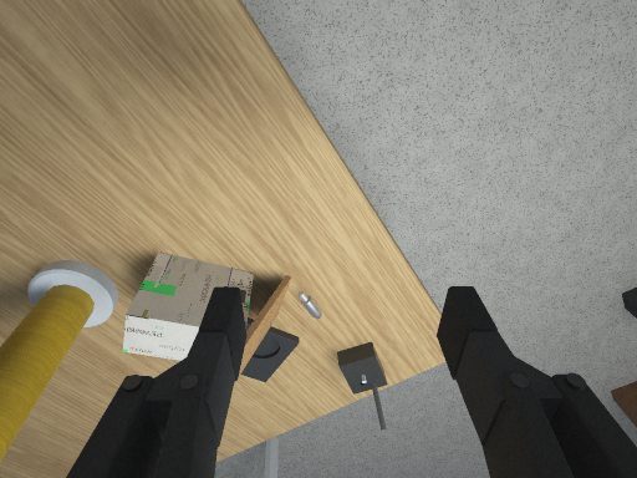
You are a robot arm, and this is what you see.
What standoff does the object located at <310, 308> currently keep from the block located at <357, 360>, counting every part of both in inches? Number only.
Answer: 3
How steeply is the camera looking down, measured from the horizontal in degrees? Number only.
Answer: 57
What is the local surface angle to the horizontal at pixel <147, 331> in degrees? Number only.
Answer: 0
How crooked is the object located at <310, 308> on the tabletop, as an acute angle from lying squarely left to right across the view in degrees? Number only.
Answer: 61
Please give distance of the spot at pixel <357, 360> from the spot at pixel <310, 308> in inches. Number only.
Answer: 4
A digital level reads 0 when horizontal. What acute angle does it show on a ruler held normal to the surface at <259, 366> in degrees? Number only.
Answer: 90
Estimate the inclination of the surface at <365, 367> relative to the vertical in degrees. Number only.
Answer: 90
